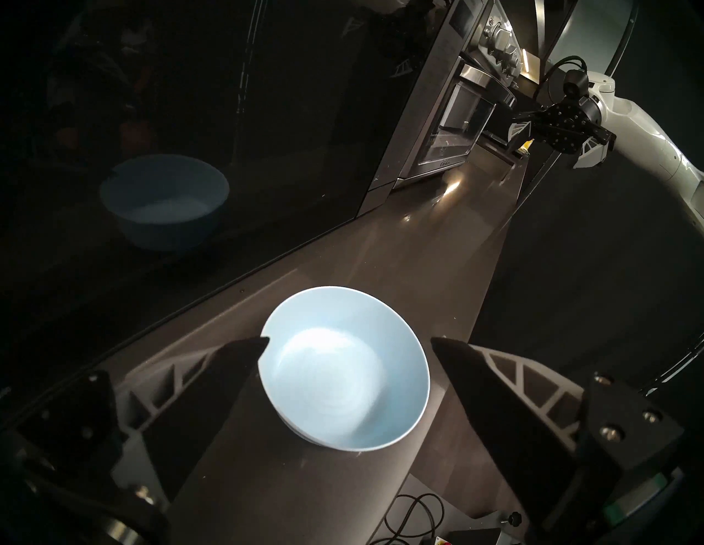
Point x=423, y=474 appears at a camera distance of 35.4 inches.
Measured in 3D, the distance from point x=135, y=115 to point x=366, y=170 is 9.3 inches.
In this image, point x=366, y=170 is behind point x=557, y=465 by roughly 9.7 inches.
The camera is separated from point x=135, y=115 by 3.5 inches.
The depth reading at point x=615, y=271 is 27.9 inches.
